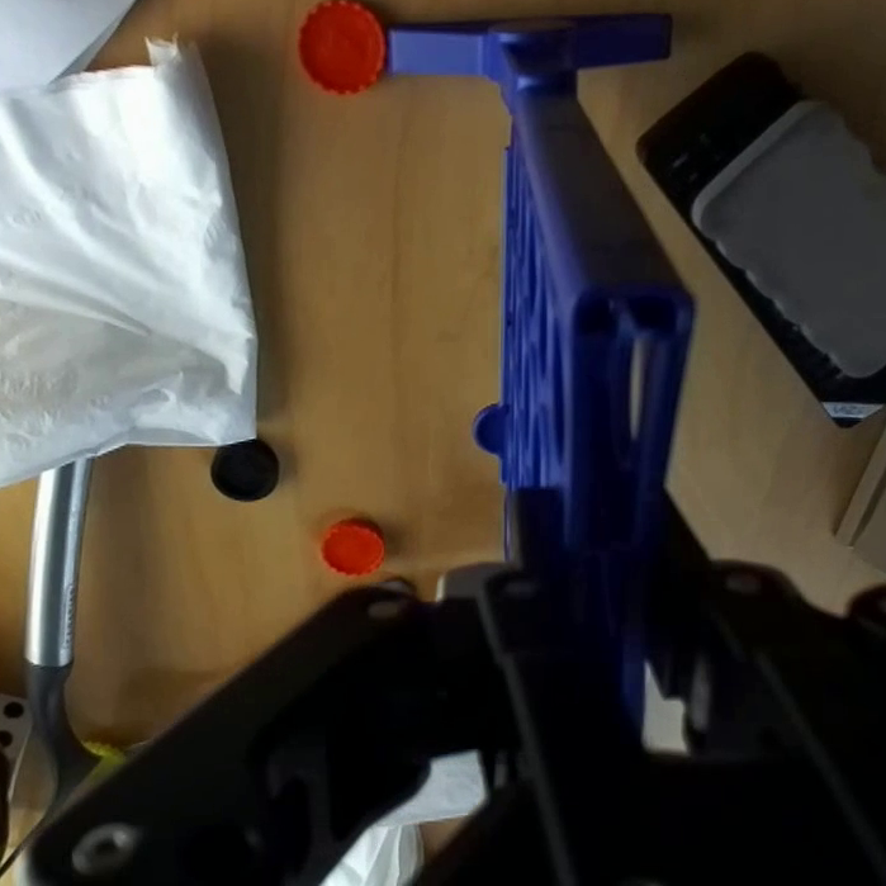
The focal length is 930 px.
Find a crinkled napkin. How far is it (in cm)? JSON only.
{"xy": [74, 276], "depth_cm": 37.0}
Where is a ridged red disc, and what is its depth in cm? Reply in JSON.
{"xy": [341, 46], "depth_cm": 32.8}
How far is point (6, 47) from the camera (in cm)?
32.4
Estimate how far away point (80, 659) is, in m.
0.501
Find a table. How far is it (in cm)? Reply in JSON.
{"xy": [393, 290], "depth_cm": 38.5}
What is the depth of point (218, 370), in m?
0.389
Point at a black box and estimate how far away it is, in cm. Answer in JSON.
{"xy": [823, 232], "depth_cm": 33.0}
